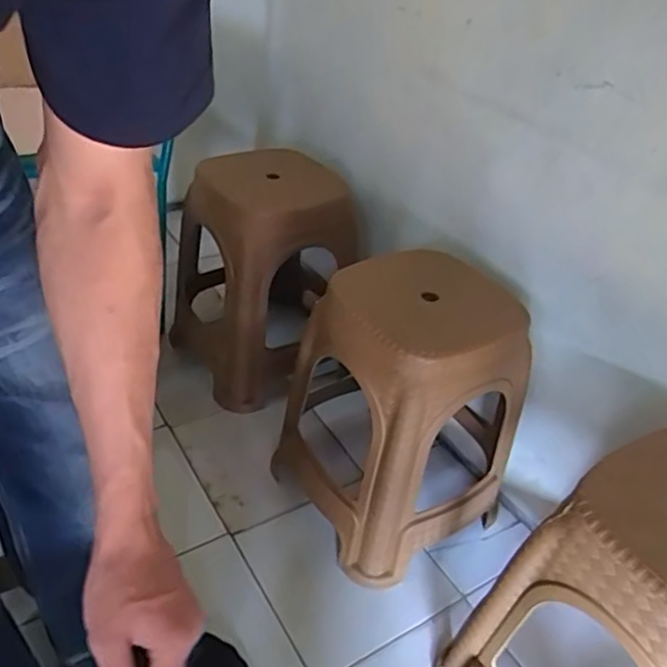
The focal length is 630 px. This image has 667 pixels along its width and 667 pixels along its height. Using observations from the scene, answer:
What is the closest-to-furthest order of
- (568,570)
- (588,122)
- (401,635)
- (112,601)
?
(112,601), (568,570), (588,122), (401,635)

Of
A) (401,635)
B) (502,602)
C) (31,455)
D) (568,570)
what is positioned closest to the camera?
(31,455)

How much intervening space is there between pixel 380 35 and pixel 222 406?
32.10 inches

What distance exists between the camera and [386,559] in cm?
105.8

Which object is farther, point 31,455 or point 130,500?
point 31,455

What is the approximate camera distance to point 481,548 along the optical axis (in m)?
1.25

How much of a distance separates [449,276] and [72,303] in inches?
30.34

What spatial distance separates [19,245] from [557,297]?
2.726ft

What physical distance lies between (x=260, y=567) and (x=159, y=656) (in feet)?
2.21

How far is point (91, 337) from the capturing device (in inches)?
16.58

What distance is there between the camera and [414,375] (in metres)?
0.88

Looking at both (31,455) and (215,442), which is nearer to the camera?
(31,455)

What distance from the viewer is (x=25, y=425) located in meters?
0.54

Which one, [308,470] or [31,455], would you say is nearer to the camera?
[31,455]

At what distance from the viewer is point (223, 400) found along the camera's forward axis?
1.38m

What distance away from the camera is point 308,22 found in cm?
134.3

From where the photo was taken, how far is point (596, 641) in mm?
1206

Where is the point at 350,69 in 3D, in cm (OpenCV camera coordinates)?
(3.5, -53.3, 127.9)

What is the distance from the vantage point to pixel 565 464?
1.09 m

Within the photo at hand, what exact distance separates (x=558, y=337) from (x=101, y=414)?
82.7cm

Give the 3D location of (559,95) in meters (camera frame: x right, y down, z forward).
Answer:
(0.334, -0.353, 0.938)

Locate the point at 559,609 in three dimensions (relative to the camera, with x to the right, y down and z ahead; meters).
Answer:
(0.456, 0.558, 1.281)

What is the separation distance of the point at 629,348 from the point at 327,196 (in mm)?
636
